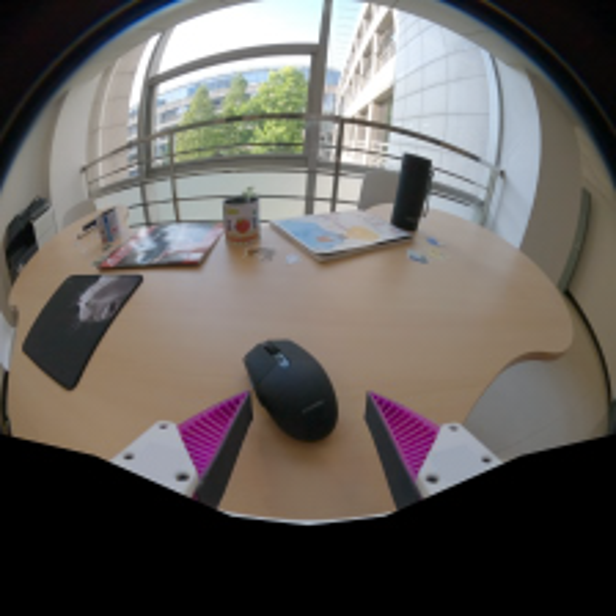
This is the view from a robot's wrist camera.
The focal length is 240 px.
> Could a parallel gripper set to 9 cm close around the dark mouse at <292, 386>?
Yes.
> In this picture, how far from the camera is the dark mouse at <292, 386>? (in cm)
Around 18.7 cm.
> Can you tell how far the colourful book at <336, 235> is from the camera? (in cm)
Around 48.3 cm.
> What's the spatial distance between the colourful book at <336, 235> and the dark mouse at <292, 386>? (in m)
Around 0.372 m.
